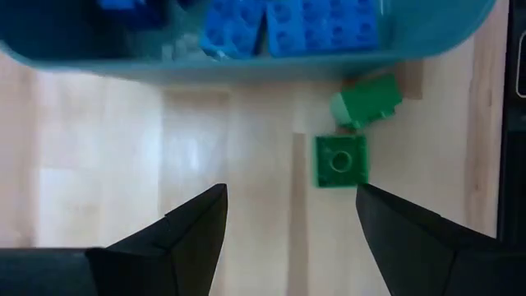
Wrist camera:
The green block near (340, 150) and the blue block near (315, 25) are 78 mm apart.
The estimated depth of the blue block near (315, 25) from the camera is 161 mm.
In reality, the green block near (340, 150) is 33 mm wide.
